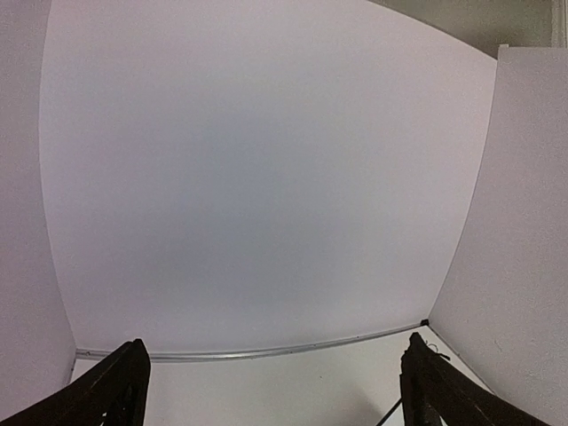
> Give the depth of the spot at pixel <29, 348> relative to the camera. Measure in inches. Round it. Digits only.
17
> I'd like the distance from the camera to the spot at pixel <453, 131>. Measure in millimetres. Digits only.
703
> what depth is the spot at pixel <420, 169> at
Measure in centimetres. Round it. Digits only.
72
